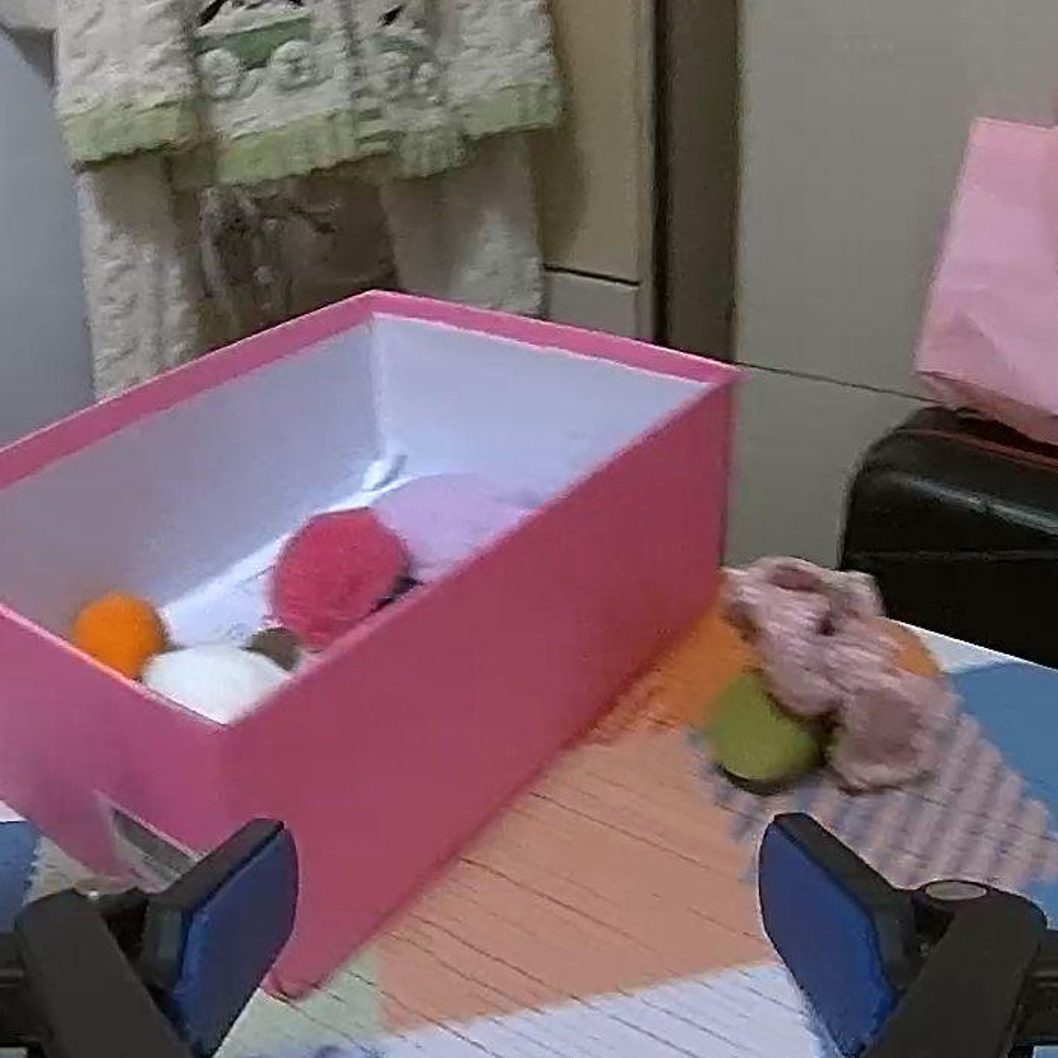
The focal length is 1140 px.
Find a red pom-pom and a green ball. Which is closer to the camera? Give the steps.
Red pom-pom: at (337, 576), depth: about 42.5 cm
Green ball: at (756, 727), depth: about 38.5 cm
Compare the depths: 38.5 < 42.5
Answer: green ball
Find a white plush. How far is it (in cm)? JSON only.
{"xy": [219, 674], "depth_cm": 31.4}
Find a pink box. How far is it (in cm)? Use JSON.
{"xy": [424, 686], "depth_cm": 32.6}
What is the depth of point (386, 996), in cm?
32.4
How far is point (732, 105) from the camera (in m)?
1.309
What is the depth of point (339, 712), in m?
0.296
